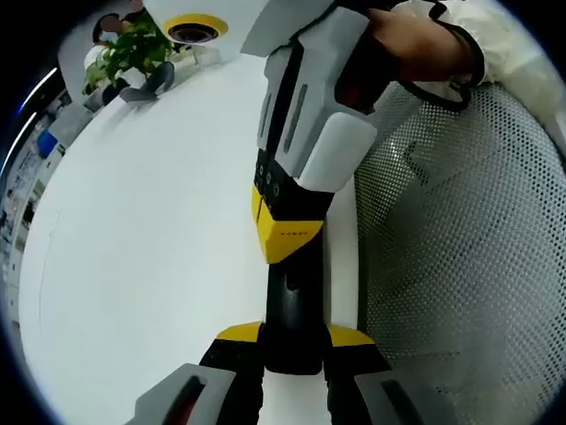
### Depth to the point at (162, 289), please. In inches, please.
5.3in.

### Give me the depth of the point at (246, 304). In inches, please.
5.1in.

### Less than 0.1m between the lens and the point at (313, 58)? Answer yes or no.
Yes.

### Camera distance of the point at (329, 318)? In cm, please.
11.9cm.

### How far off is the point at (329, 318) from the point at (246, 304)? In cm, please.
6.0cm.

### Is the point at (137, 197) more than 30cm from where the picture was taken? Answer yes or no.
No.

